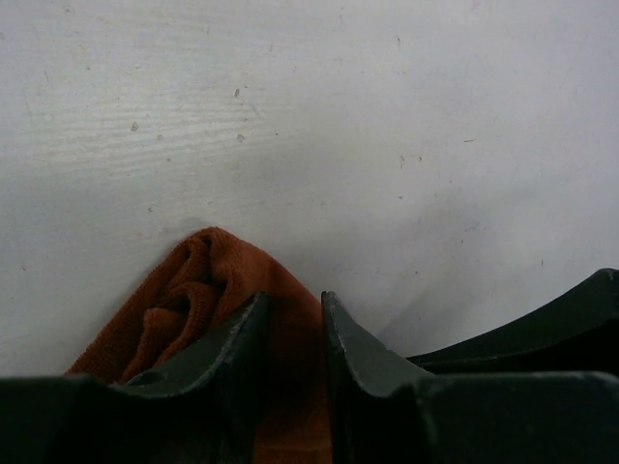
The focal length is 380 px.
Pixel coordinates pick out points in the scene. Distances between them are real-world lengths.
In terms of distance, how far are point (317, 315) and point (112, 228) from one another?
0.09m

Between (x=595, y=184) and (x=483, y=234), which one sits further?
(x=595, y=184)

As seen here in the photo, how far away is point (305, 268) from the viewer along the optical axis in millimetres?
186

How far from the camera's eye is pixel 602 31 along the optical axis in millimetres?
330

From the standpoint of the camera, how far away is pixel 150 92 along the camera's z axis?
14.0 centimetres

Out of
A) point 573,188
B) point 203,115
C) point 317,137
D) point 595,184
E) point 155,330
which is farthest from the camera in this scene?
point 595,184

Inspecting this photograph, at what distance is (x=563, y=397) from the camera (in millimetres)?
32

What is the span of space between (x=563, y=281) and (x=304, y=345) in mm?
298

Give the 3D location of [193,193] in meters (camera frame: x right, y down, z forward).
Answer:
(-0.049, -0.017, 0.153)

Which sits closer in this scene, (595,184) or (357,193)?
(357,193)

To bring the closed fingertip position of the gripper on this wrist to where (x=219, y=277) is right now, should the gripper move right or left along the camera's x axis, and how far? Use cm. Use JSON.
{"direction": "left", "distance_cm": 2.7}

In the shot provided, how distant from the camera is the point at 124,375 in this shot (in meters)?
0.13

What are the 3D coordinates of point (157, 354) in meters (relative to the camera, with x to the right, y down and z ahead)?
(-0.056, 0.042, 0.133)

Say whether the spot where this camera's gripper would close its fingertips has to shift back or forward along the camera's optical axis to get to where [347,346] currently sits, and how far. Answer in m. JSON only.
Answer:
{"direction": "back", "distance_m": 0.057}

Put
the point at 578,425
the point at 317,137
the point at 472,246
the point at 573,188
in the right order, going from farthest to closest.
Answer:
the point at 573,188, the point at 472,246, the point at 317,137, the point at 578,425

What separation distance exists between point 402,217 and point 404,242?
1.5 centimetres

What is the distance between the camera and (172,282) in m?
0.14

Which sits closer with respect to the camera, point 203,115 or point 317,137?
point 203,115

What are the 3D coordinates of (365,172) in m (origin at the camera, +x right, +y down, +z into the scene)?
(0.026, -0.033, 0.200)

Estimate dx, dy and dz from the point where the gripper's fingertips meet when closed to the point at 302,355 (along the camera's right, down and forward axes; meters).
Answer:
(0.003, 0.023, 0.002)

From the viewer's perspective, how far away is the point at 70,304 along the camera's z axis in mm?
133

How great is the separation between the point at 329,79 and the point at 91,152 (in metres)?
0.11

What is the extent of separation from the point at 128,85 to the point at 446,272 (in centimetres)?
20.4

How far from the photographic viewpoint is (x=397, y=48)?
203mm

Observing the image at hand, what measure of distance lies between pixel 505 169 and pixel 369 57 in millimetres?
140

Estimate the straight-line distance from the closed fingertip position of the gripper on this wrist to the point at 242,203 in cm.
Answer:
4.8

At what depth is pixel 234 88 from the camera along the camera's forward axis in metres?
0.16
